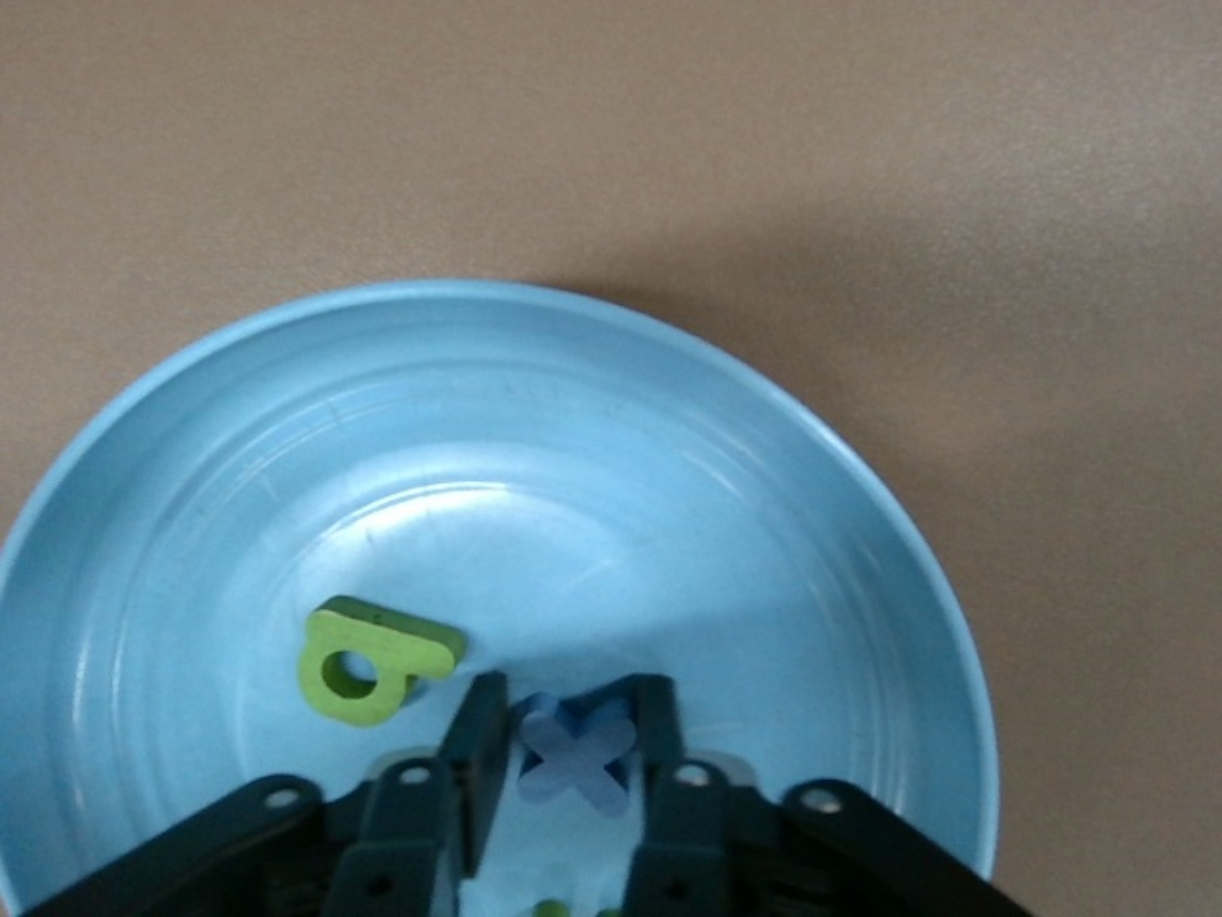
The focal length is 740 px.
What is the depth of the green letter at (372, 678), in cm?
16.2
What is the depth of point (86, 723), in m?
0.16
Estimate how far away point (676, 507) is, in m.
0.15
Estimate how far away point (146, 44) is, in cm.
14.7
